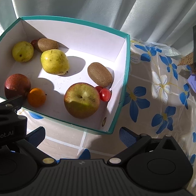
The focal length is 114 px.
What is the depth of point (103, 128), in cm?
19.1
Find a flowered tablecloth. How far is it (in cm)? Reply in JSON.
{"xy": [156, 89], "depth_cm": 28.1}
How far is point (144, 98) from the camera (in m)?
0.27
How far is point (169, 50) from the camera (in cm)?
32.2
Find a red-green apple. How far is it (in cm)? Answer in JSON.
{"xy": [82, 99], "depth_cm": 20.4}
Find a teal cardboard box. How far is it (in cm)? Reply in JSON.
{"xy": [126, 62], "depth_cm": 18.4}
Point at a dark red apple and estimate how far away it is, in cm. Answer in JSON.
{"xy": [17, 86], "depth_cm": 20.4}
